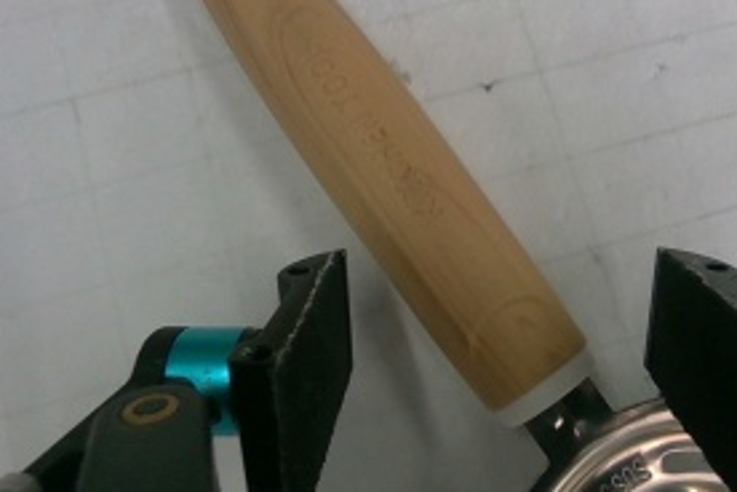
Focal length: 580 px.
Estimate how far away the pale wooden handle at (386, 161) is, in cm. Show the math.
Real size ≈ 2.2 cm
Edge pixels: (332, 201), (433, 128)
Size in pixels = √((433 - 332)² + (201 - 128)²) = 125 px
Depth = focal length · real size / size in pixels = 580 · 2.2 / 125 = 10.2 cm
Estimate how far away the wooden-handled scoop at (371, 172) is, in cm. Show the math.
Real size ≈ 2.2 cm
Edge pixels: (332, 201), (433, 128)
Size in pixels = √((433 - 332)² + (201 - 128)²) = 125 px
Depth = focal length · real size / size in pixels = 580 · 2.2 / 125 = 10.2 cm
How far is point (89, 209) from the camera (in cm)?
11.4
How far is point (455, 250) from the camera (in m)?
0.097
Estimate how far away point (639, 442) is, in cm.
9.4
